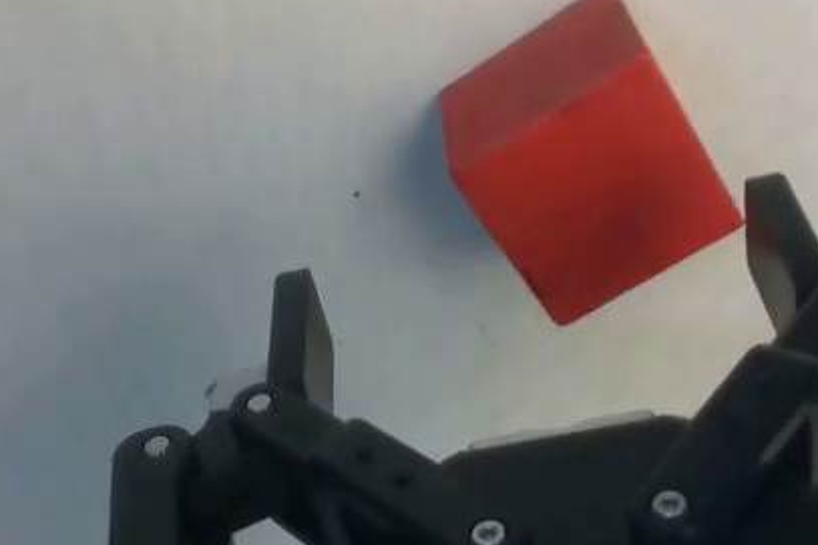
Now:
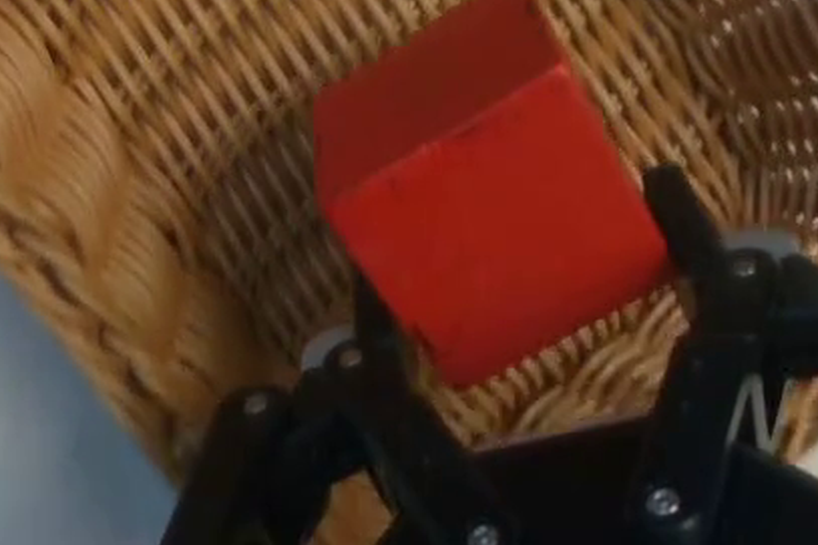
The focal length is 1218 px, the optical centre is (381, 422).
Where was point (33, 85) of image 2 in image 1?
out of view
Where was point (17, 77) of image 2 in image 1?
out of view
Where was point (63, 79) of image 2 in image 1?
out of view
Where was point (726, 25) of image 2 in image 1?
out of view
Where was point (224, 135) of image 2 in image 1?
out of view
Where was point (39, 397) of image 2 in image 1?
out of view
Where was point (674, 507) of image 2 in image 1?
moved
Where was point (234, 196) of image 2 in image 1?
out of view
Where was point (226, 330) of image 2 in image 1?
out of view
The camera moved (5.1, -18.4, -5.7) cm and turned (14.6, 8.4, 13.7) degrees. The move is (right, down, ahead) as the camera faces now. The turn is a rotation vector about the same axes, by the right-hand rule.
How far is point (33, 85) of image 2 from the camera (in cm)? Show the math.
Match in image 1: out of view, so can't triangulate
Depth ~ 25.9 cm
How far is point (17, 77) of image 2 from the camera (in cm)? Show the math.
Match in image 1: out of view, so can't triangulate
Depth ~ 25.4 cm
